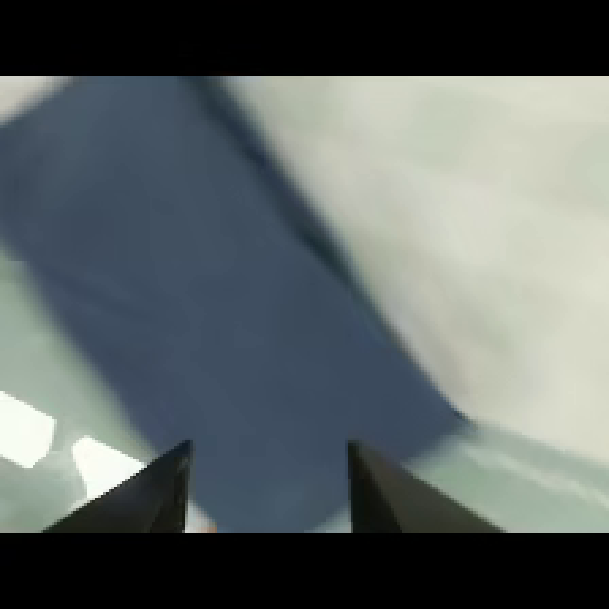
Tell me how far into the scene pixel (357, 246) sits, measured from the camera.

About 341 mm.

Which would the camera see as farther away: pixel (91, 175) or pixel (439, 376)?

That would be pixel (91, 175).

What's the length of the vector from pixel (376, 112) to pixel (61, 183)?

Looks like 212 mm.

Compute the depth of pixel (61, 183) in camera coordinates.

412 mm or so.

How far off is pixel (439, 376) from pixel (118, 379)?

About 215 mm apart.

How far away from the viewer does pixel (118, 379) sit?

Somewhere near 427 mm.

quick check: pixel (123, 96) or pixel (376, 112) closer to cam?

Going with pixel (376, 112).

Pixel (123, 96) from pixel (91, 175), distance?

Best guess: 54 mm.

